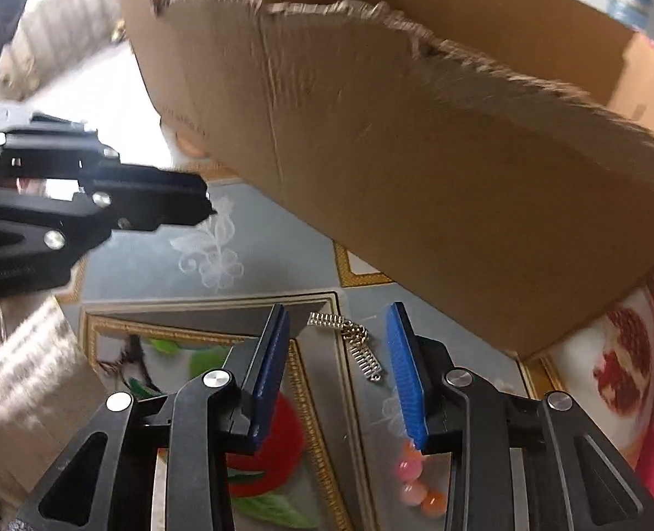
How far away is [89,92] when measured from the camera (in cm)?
122.0

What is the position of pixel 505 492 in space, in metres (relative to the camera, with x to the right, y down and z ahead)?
(0.029, 0.040, 0.042)

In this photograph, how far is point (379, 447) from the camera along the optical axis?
0.372 feet

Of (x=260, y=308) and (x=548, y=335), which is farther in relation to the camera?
(x=260, y=308)

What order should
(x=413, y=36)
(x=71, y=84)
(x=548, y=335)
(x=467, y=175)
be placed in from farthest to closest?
1. (x=71, y=84)
2. (x=548, y=335)
3. (x=467, y=175)
4. (x=413, y=36)

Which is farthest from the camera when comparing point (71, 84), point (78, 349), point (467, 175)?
point (71, 84)

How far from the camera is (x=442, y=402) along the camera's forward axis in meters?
0.074

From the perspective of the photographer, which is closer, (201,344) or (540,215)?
(540,215)

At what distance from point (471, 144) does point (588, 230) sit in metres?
0.037

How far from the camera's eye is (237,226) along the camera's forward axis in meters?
0.168

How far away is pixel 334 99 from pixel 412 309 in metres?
0.092

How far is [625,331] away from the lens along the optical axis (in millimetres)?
125

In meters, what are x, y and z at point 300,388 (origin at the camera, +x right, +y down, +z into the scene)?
(-0.011, 0.049, 0.126)

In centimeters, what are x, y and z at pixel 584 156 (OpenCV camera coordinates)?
(5.4, -2.2, 5.3)

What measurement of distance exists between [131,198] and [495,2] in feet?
0.914

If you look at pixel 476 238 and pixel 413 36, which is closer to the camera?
pixel 413 36

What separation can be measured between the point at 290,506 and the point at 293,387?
0.160 feet

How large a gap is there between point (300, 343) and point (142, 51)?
19.7cm

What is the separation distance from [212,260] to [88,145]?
84 mm

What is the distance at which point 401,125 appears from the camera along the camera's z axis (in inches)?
3.29

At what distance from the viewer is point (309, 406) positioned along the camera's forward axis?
123 mm

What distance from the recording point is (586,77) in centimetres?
16.8

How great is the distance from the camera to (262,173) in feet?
0.532
